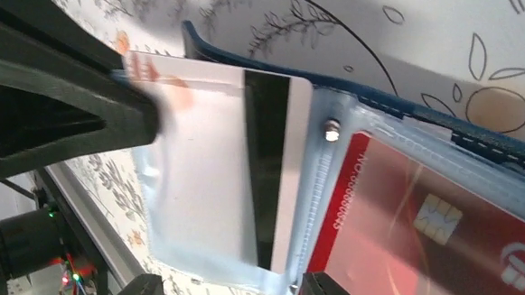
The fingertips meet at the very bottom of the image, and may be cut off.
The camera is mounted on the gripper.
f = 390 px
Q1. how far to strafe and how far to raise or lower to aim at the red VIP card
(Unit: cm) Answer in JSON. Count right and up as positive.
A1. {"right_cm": 5.3, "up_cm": 0.6}

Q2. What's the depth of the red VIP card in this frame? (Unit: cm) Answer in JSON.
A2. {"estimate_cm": 9.1}

